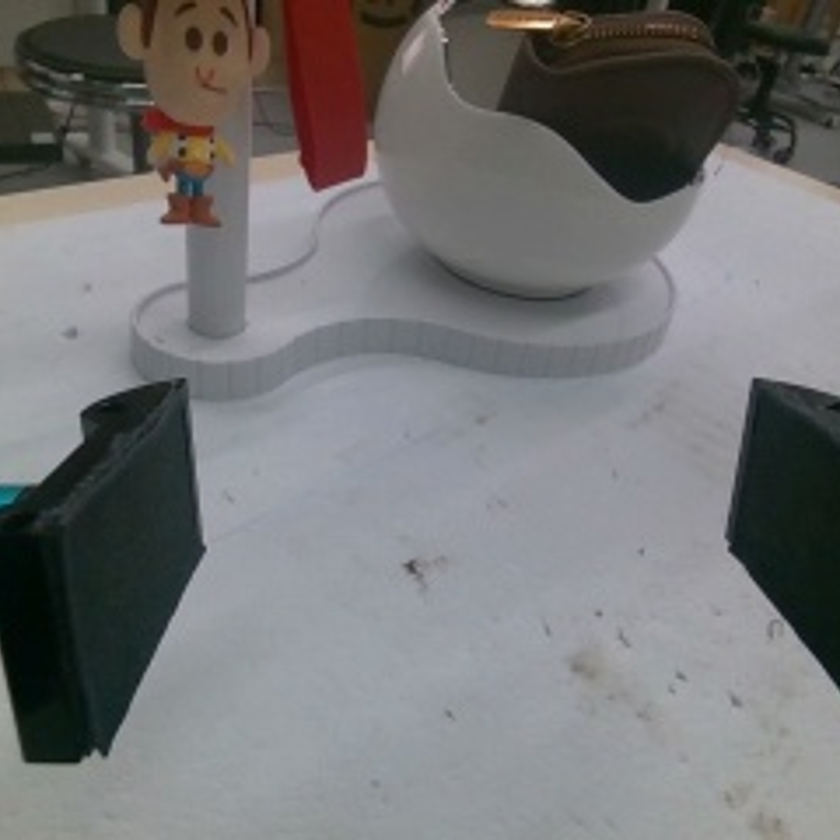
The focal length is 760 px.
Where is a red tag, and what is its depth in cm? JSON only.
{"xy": [323, 89], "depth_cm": 20.5}
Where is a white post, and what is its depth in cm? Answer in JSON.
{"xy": [218, 264], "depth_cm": 25.0}
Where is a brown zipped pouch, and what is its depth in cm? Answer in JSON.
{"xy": [610, 89], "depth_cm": 24.7}
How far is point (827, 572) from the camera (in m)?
0.084
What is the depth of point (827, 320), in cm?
37.8
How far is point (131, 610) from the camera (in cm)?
8.1
